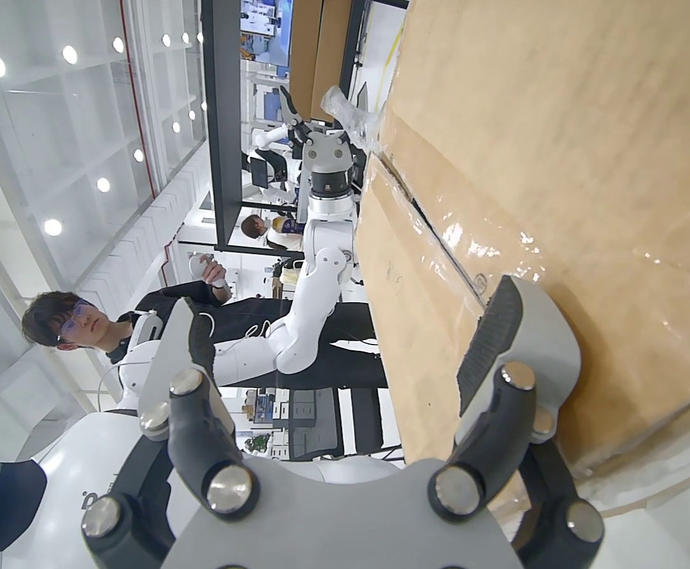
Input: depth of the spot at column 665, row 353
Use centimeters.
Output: 5.9 centimeters.
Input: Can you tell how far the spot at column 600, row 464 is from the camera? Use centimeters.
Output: 7.4 centimeters.
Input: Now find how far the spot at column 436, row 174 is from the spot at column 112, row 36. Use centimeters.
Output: 504.1 centimeters.
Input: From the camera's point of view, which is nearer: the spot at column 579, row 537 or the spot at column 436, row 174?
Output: The spot at column 579, row 537.
